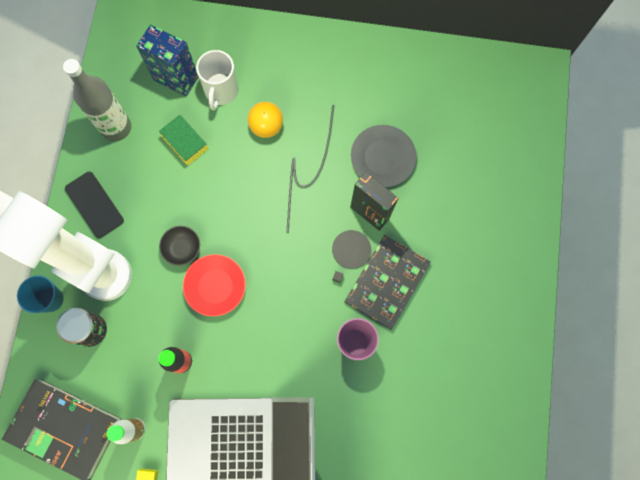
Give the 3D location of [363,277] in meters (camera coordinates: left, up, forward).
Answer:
(-0.099, -0.085, 1.493)

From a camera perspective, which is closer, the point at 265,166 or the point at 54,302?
the point at 54,302

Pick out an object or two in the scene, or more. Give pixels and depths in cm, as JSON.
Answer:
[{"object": "cup", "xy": [39, 295], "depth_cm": 148.4}]

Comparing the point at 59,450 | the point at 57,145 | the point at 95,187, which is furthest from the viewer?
the point at 57,145

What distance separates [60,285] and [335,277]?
2.053ft

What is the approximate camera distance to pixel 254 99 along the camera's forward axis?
160.5 cm

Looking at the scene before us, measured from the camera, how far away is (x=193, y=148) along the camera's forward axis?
5.043 feet

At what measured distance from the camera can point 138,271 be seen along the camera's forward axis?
1.505m

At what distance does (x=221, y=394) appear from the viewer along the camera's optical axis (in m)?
1.445

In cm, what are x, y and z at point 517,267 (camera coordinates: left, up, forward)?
(-45.6, -6.3, 151.7)

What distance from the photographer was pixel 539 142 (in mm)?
1588

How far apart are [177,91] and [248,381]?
71.5 centimetres

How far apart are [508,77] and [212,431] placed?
1093mm

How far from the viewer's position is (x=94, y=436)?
4.552ft

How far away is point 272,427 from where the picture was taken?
141.2 centimetres

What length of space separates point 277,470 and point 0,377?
1.134 meters

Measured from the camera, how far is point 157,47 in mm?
1451

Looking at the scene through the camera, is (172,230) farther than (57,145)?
No
